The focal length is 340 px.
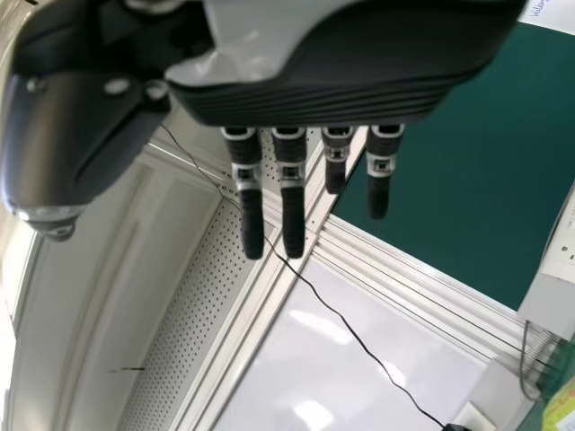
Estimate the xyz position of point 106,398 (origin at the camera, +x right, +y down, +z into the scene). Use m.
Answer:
(-0.656, 0.596, 0.897)

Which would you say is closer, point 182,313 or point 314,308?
point 314,308

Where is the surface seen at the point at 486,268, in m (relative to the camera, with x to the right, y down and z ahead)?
(0.334, 0.099, 0.577)

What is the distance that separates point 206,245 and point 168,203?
0.590 feet

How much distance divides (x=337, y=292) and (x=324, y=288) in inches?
1.28

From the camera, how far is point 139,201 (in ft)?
2.590

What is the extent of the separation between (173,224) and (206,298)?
0.747 feet

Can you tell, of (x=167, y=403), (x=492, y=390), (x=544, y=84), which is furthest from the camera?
(x=167, y=403)

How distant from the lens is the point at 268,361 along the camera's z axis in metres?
0.770

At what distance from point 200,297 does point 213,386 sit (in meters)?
0.251

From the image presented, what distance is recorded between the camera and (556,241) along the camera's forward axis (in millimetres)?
487

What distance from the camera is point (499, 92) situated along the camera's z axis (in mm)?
618

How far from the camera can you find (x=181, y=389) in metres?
0.871

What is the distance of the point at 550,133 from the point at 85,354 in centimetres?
125.8

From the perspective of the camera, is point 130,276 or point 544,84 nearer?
point 544,84

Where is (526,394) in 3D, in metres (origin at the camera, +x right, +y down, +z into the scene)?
(0.333, 0.272, 0.408)

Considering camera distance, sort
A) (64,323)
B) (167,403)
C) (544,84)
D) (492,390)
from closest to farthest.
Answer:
1. (492,390)
2. (544,84)
3. (64,323)
4. (167,403)

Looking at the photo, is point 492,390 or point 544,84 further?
point 544,84

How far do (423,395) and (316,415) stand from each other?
244mm

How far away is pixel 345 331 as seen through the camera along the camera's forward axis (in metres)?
0.695

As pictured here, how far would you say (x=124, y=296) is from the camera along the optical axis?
846 millimetres

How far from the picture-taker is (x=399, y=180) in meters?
0.710

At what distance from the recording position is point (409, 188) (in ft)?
2.275
